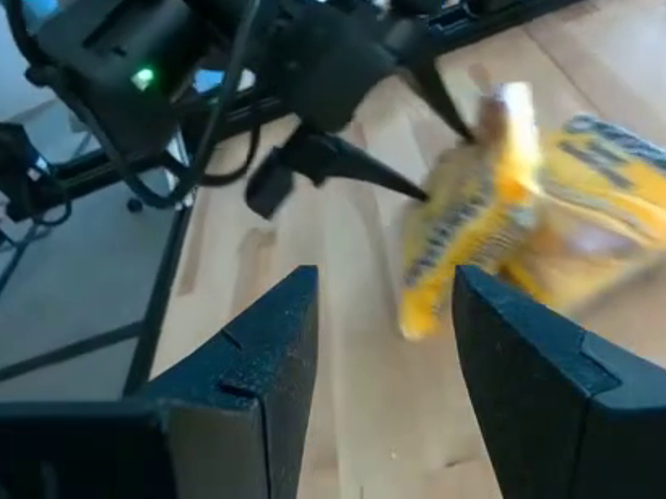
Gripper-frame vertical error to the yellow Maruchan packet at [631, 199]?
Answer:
down 3.7cm
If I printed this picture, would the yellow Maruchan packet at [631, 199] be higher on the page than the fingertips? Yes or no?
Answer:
yes
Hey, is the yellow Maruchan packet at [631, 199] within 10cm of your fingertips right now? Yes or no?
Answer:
no
